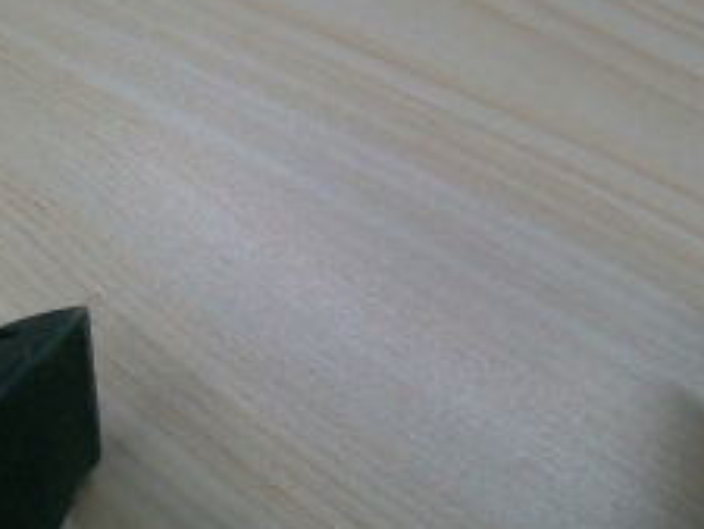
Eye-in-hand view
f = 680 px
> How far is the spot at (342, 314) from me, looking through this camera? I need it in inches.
About 4 in.
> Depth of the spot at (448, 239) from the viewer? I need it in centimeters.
Its depth is about 12 cm.
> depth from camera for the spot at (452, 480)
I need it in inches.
It's 4 in away.
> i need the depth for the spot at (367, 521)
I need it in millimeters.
93 mm from the camera.
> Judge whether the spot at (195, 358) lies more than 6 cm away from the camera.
yes
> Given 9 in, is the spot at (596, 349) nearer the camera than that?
yes
